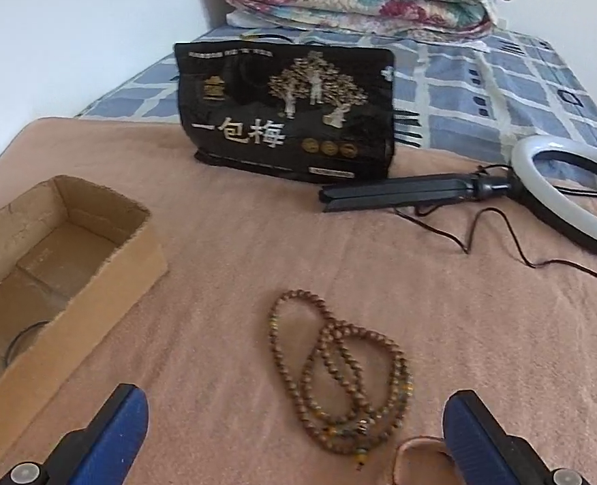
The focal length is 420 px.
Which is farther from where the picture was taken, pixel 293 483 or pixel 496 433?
pixel 293 483

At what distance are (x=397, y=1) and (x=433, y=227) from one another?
2.539 ft

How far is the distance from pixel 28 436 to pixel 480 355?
1.149 feet

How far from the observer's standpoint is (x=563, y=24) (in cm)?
111.9

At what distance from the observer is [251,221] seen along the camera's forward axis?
40.9 cm

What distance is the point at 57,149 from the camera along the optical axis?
539 millimetres

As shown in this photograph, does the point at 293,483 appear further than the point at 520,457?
Yes

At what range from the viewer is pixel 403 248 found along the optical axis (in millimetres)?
380

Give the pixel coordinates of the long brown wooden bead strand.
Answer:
(343,379)

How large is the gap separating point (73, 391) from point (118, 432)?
0.230 meters

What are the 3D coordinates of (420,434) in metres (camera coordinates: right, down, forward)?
(0.082, 0.125, 0.248)

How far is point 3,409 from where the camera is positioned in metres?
0.215

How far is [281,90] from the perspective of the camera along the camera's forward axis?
0.402 meters

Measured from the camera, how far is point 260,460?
9.38 inches

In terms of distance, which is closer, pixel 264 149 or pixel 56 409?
pixel 56 409

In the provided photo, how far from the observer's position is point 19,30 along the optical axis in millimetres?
510

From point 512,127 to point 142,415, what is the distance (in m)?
0.678

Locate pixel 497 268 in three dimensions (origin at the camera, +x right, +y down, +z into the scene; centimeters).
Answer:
(18.5, 2.2, 35.8)
